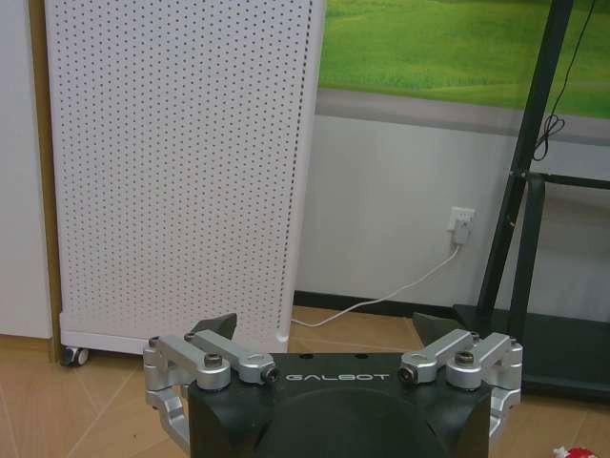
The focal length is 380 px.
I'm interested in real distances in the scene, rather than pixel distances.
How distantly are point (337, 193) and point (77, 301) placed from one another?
835mm

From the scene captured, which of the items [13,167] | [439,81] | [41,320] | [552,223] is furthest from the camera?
[552,223]

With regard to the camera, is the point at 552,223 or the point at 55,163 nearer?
the point at 55,163

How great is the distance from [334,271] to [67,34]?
1.017 meters

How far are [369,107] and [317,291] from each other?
2.215ft

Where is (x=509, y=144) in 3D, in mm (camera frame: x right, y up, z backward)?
(681, 301, -1251)

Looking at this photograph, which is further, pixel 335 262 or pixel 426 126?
pixel 335 262

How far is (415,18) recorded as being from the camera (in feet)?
3.813

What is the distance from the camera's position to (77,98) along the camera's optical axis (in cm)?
77.4

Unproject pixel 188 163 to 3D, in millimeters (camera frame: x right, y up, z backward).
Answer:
(-252, 151, -800)

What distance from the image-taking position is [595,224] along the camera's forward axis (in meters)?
1.313

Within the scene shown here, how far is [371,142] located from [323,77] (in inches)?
10.25

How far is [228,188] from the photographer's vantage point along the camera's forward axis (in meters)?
0.812

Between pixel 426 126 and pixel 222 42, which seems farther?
pixel 426 126

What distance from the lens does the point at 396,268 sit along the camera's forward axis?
4.508 ft

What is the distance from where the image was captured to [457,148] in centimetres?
125.8

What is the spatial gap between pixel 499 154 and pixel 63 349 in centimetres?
141.6

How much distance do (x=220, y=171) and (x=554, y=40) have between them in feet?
3.313

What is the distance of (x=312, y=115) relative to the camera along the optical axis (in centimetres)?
78.9

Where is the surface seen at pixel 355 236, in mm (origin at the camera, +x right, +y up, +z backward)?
(174, -7, -1348)

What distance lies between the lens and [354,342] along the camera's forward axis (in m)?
1.208

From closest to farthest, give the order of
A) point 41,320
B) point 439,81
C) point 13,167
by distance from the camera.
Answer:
point 13,167 < point 41,320 < point 439,81

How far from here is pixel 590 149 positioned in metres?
1.247
